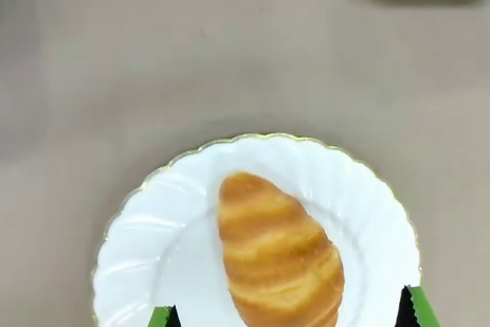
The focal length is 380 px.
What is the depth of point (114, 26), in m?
0.20
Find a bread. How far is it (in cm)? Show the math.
Location: (282, 258)
Opposite edges: (228, 281), (339, 259)
Apparent size = √((339 - 228)² + (281 - 259)²) = 113 px
True size ≈ 6.6 cm
Depth = focal length · true size / apparent size = 380 · 6.6 / 113 = 22.2 cm
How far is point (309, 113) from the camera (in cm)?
23.3
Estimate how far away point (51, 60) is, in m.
0.20
